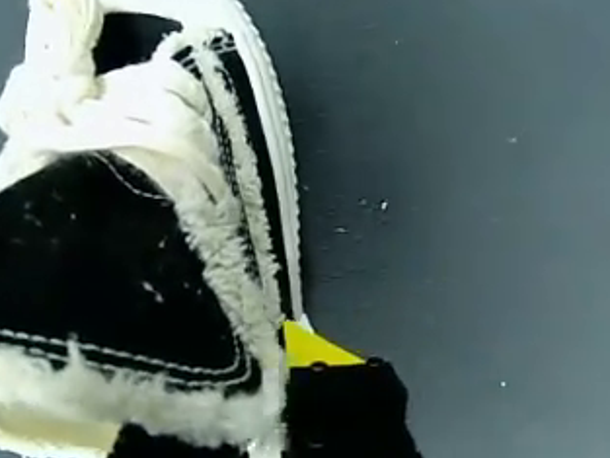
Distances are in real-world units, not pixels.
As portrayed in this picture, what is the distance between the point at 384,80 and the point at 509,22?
0.08 meters

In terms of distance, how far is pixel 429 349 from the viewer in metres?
0.19

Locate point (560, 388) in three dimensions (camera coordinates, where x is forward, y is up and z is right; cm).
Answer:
(20.0, -10.2, 15.5)

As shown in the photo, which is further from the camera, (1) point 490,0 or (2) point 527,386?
(2) point 527,386

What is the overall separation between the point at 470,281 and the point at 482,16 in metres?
0.13

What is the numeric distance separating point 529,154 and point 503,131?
19 mm

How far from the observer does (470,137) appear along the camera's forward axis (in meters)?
0.17

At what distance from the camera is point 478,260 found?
182mm

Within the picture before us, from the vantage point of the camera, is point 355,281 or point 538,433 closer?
point 355,281

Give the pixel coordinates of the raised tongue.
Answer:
(94, 271)

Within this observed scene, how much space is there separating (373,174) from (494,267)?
0.252ft

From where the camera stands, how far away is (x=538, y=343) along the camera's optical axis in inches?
7.59

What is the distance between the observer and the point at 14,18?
0.497 ft

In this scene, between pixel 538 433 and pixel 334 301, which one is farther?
pixel 538 433

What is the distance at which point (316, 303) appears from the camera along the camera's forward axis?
0.593 feet

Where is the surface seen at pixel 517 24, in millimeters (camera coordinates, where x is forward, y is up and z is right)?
(167, 96, 111)

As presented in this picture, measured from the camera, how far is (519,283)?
0.611 feet

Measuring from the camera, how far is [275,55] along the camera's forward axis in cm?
16.3
